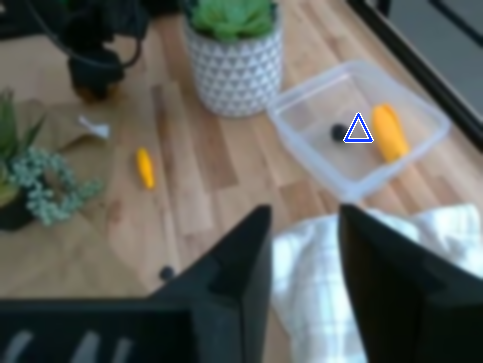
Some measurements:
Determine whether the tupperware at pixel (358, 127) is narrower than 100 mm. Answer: no
